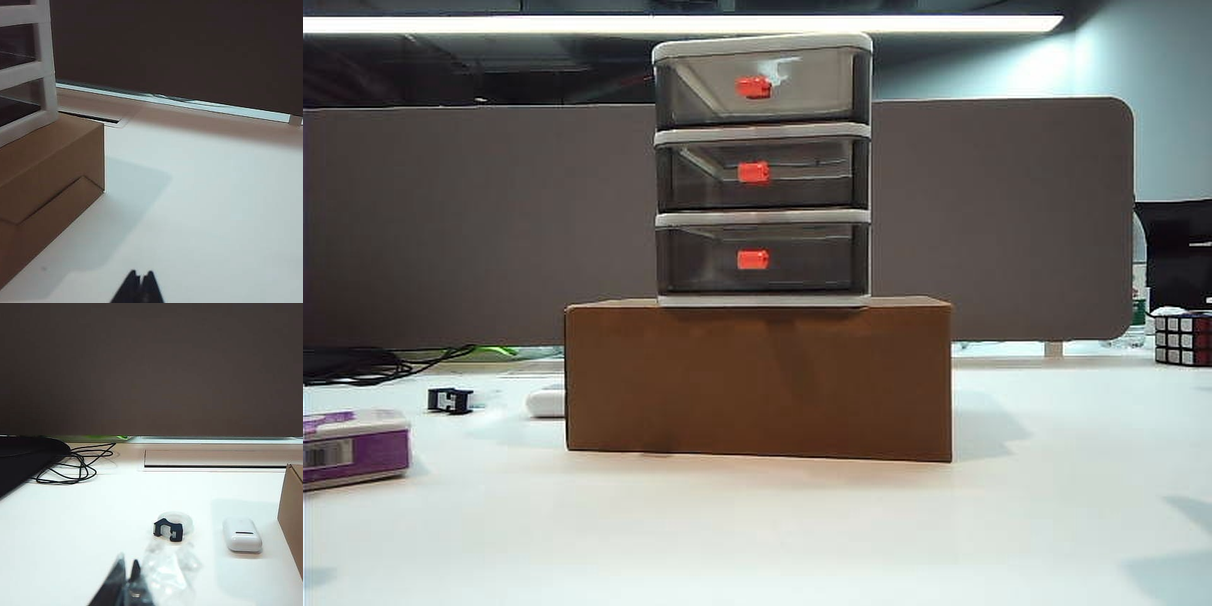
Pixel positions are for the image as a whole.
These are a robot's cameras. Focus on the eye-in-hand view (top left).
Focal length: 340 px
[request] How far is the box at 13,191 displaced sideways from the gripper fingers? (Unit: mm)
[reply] Left by 121 mm
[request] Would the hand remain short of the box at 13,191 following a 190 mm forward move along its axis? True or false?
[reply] False
